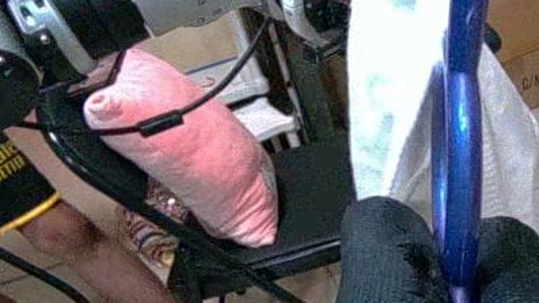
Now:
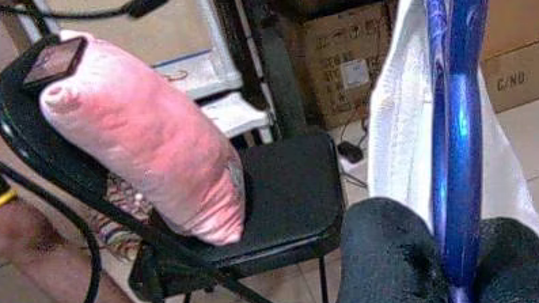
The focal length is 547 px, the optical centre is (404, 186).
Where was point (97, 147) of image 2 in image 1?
[137, 153]
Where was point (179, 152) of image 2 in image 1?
[215, 157]
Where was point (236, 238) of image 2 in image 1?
[270, 240]
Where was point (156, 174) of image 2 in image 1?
[194, 178]
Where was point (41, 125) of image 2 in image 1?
[85, 133]
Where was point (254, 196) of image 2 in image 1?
[286, 199]
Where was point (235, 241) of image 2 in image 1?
[269, 243]
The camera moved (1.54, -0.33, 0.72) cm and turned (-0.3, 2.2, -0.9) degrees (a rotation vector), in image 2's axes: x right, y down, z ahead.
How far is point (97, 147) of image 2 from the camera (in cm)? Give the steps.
Match in image 1: (137, 153)
Lens distortion: small
Without the rotation = (137, 153) rotated by (0.3, -2.2, 0.9) degrees = (111, 145)
Disparity in x = 111 - 97 = 14 px
Pixels from centre = 111 - 404 = -293 px
Depth = (focal length * move right - pixels from centre * move ahead) / disparity = (547 * 1.54 - (-293) * 0.72) / 14 = (842.38 - (-210.96)) / 14 = 1053.34 / 14 = 75.2 cm
